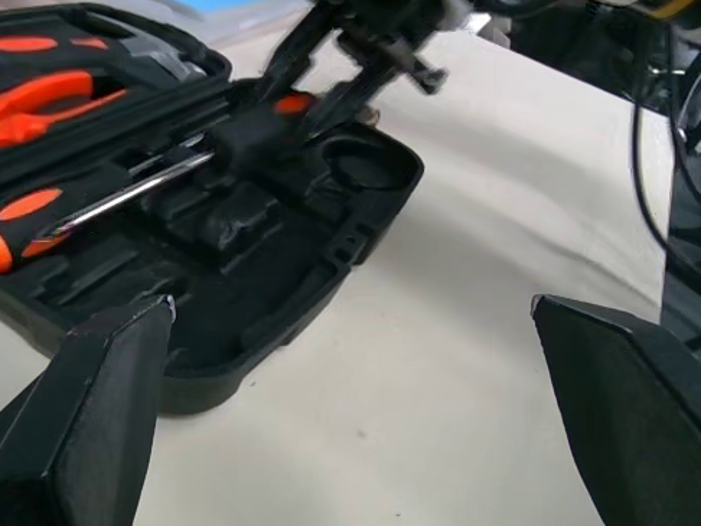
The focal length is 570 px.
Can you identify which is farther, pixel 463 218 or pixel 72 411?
pixel 463 218

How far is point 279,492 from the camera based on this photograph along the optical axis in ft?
0.612

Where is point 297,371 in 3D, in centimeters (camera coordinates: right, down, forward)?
(-2.2, 4.4, 23.0)

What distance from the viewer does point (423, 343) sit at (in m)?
0.266

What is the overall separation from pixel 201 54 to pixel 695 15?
0.937ft

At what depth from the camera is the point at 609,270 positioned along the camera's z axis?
0.373 meters

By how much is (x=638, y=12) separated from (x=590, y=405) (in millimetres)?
296

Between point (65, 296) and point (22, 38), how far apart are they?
0.198 meters

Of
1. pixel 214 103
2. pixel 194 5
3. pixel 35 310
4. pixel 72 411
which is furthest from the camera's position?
pixel 194 5

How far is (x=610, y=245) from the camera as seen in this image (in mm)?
398

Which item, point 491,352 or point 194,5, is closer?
point 491,352

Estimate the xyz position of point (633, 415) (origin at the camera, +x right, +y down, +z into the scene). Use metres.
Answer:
(0.037, 0.020, 0.076)

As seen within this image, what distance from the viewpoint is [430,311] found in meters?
0.285

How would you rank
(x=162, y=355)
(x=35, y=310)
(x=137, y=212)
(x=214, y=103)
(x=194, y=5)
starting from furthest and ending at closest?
(x=194, y=5), (x=214, y=103), (x=137, y=212), (x=35, y=310), (x=162, y=355)

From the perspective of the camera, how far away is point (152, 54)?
0.358 metres

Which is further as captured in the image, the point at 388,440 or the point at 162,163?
the point at 162,163

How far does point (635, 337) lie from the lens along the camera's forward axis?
0.079 meters

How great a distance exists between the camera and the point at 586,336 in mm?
89

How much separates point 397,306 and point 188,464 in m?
0.133

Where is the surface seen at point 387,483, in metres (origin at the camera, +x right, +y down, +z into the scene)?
(0.013, 0.080, 0.203)

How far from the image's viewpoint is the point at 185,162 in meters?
0.275

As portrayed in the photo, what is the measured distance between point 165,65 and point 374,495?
289mm

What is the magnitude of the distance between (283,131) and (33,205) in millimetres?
134
